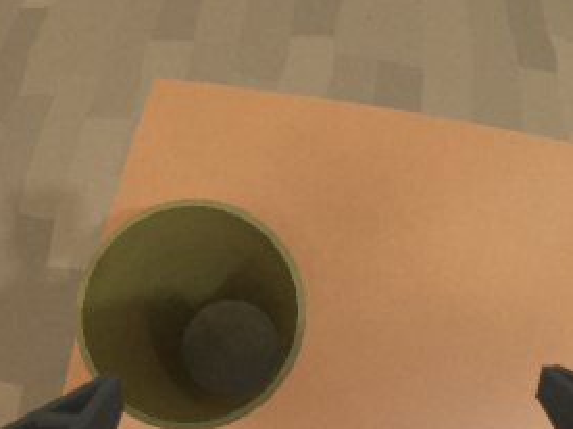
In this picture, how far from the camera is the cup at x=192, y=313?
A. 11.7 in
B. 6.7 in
A. 11.7 in
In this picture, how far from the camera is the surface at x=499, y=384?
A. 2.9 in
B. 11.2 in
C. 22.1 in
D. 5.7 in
B. 11.2 in
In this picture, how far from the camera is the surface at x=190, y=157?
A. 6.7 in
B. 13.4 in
B. 13.4 in
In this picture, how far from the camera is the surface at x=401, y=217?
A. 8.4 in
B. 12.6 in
B. 12.6 in
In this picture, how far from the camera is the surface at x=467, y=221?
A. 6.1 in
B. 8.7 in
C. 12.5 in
C. 12.5 in
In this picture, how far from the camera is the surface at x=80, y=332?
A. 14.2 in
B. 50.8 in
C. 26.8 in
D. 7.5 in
D. 7.5 in
